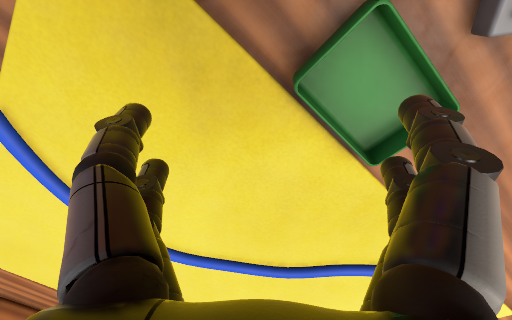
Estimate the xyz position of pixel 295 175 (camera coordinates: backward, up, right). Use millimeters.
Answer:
(-319, -21, 54)

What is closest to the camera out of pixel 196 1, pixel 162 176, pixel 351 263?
pixel 162 176

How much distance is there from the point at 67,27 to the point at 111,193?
0.876 feet

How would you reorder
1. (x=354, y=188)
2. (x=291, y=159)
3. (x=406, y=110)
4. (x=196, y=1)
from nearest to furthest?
(x=406, y=110), (x=196, y=1), (x=291, y=159), (x=354, y=188)

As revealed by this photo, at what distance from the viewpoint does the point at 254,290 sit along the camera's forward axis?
505 millimetres

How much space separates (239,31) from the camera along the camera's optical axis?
0.232 m

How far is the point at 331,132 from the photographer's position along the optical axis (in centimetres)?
28.9

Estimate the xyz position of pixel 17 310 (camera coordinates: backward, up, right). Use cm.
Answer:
(-62.3, -40.4, -64.0)

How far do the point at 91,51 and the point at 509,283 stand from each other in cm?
77.3

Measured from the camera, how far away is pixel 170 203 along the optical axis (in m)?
0.367

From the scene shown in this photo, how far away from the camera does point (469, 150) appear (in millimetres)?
70

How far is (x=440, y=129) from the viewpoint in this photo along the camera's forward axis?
0.084m

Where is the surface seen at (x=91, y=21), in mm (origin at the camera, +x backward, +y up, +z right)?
(-228, 136, -162)

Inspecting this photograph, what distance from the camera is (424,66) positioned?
217mm

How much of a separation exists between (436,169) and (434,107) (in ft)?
0.163

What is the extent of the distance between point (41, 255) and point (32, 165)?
279mm

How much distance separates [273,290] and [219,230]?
0.706ft

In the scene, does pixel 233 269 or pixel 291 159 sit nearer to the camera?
pixel 291 159

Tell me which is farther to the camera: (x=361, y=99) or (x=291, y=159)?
(x=291, y=159)

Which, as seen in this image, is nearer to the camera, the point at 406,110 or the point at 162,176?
the point at 406,110

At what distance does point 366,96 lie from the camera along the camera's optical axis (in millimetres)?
256

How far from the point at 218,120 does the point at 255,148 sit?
0.059 metres

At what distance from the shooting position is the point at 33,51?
0.813 feet
